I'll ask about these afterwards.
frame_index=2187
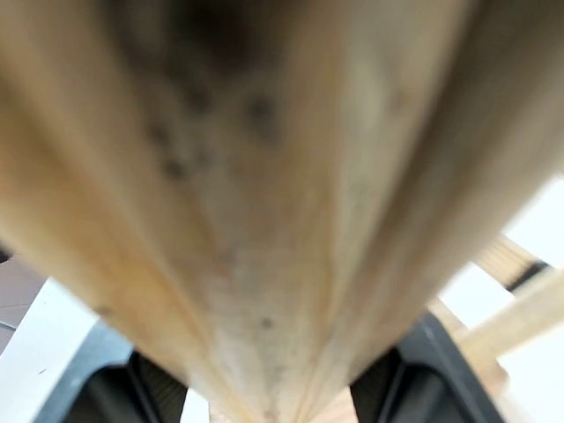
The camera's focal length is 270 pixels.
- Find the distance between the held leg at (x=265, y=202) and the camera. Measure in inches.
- About 1.7 inches
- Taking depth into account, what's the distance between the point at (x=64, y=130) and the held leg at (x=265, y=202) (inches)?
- About 1.2 inches
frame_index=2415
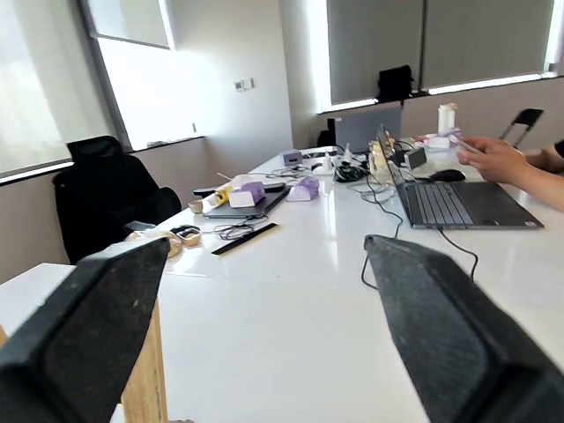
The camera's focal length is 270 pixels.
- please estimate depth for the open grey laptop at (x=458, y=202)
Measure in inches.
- About 27.9 inches
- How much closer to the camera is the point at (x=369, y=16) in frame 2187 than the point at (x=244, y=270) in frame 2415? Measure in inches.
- 21.9 inches
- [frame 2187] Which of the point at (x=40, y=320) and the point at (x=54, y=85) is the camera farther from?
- The point at (x=40, y=320)
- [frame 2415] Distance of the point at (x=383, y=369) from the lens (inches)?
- About 13.1 inches
